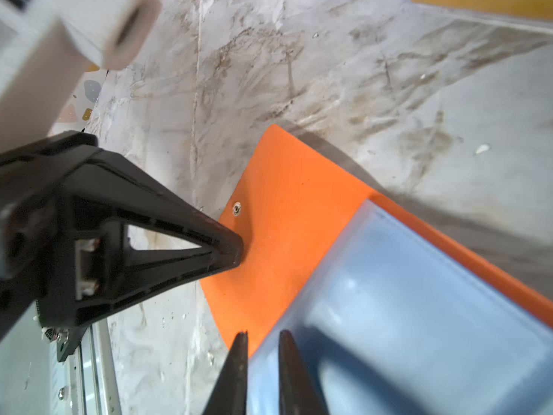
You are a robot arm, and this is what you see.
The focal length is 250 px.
How far is the surface at x=168, y=281 from where the picture was taken? Reply in plain English.
I'd say 122 mm.
How far is the surface at x=395, y=36 from where the picture was taken? Reply in plain English.
I'd say 115 mm.
How far is the surface at x=232, y=122 from where the picture was taken? Reply in plain English.
I'd say 176 mm.
How far is the surface at x=474, y=186 from where the picture was taken? Reply in plain English.
I'd say 89 mm.
How far is the surface at x=420, y=119 from where the picture was taken? Reply in plain English.
I'd say 102 mm.
How far is the surface at x=227, y=387 from where the picture was taken? Reply in plain English.
I'd say 68 mm.
How far from the camera would you say the surface at x=510, y=150 is? Reply in plain English.
Estimated at 85 mm.
What's the 3D distance the surface at x=420, y=119 to the surface at x=232, y=122? Reply in plain English.
Approximately 118 mm.
